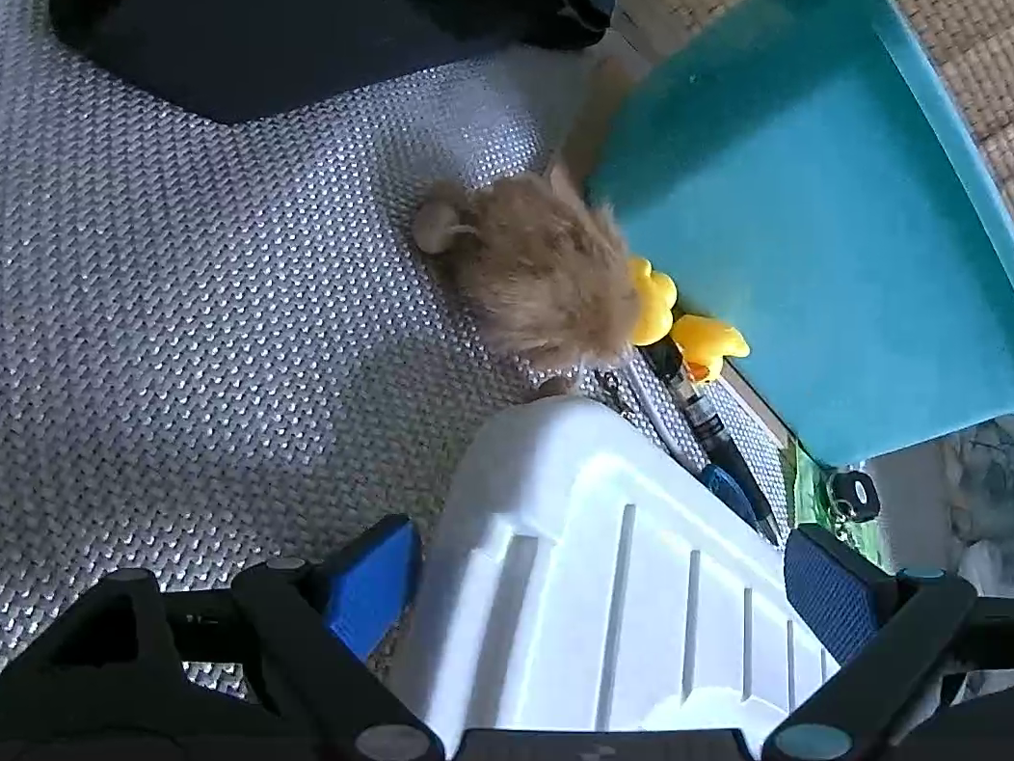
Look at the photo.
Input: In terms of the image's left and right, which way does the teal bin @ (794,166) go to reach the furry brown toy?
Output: left
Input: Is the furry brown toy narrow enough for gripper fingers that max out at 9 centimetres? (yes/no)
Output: Yes.
